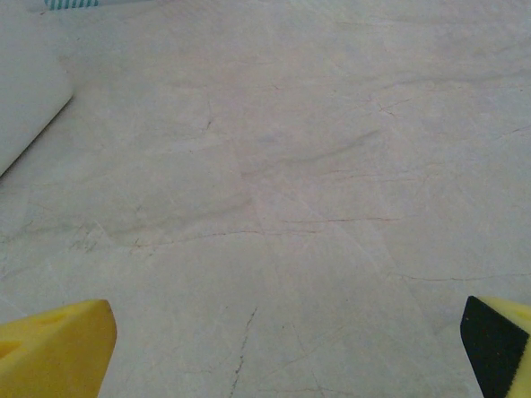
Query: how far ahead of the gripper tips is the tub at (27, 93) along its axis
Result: 20.6 centimetres.
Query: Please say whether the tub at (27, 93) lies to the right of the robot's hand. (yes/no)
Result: no
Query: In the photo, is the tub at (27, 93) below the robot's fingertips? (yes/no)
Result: No.
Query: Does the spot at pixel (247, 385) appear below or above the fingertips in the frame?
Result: In the frame, the spot at pixel (247, 385) is below the fingertips.
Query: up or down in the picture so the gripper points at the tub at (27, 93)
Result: Should be up.
